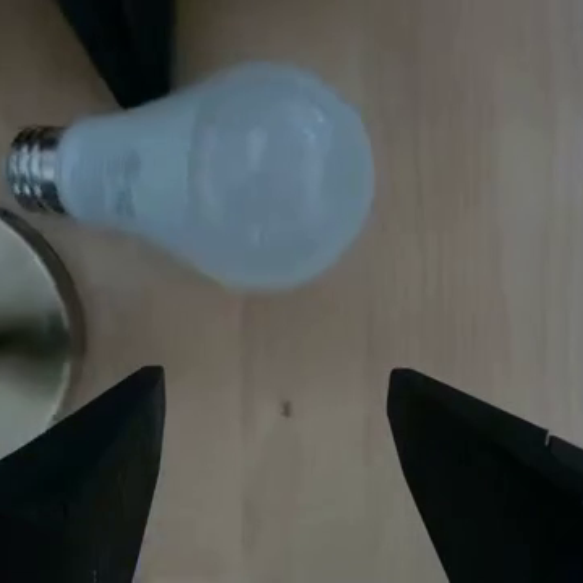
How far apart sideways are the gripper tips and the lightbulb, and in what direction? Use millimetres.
left: 10

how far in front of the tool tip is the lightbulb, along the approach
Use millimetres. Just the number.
33

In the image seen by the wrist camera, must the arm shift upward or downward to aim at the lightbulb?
up

